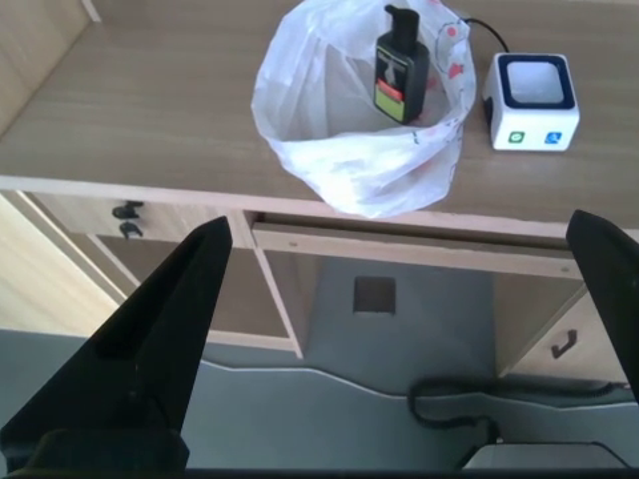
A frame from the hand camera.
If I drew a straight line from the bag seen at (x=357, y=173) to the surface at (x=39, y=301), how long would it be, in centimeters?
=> 82.6
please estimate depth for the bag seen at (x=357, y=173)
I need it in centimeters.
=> 45.9
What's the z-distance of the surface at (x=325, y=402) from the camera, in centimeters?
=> 107.2
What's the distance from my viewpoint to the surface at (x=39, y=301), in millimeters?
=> 959
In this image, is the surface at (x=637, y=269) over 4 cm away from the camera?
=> Yes.
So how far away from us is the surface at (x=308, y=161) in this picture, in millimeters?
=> 455
